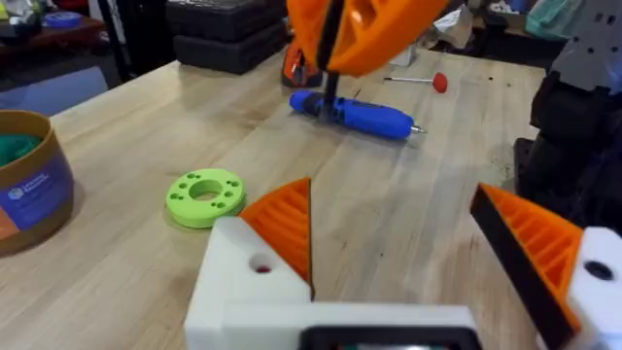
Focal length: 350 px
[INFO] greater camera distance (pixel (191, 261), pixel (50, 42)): pixel (50, 42)
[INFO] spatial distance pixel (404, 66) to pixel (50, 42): 1242mm
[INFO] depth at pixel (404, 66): 804mm
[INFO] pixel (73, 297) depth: 317mm
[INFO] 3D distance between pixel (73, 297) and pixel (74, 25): 1411mm
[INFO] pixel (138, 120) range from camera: 576mm
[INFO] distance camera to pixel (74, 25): 1345mm
